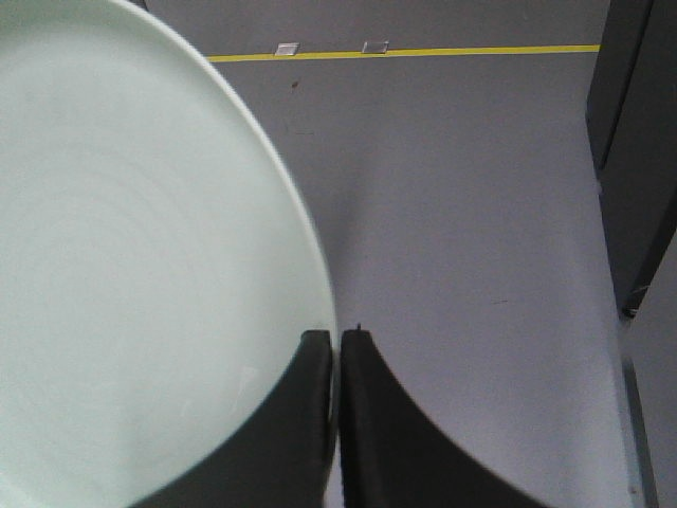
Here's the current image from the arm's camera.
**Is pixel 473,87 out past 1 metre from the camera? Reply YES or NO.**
YES

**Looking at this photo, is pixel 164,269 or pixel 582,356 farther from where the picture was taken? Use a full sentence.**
In terms of distance to the camera, between pixel 164,269 and pixel 582,356 the larger belongs to pixel 582,356.

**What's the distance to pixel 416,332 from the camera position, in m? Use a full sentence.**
From where the picture was taken, pixel 416,332 is about 1.39 metres away.

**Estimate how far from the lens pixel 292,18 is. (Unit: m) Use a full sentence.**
From where the picture was taken, pixel 292,18 is about 2.75 metres away.

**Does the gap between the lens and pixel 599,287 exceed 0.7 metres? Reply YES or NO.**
YES

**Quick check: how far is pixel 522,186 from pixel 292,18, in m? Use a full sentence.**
Pixel 522,186 and pixel 292,18 are 1.68 metres apart.

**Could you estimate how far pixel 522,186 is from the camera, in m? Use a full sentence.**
From the lens, pixel 522,186 is about 1.68 metres away.

